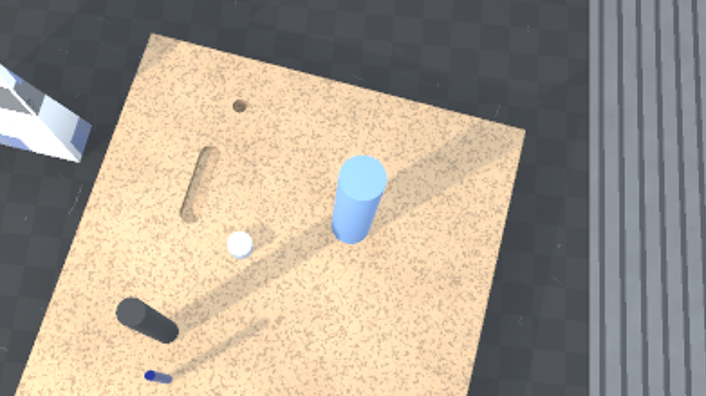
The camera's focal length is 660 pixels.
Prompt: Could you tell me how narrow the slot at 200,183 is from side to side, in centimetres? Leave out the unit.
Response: 1.0

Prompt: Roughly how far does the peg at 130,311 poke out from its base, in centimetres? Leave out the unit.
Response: 6.6

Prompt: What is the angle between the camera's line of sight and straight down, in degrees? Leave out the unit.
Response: 19

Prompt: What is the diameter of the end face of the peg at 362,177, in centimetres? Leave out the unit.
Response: 1.9

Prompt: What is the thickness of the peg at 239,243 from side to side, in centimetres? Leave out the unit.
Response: 1.2

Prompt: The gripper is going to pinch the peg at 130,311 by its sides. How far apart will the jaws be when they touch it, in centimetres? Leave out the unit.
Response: 1.1

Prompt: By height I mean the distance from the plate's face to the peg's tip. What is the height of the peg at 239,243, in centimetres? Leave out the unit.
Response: 0.8

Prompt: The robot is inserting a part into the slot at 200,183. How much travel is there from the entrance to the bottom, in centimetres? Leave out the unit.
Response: 0.5

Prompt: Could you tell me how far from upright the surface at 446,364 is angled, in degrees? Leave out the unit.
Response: 90

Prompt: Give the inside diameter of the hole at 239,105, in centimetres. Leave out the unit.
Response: 0.7

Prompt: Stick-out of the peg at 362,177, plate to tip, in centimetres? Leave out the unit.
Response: 6.8

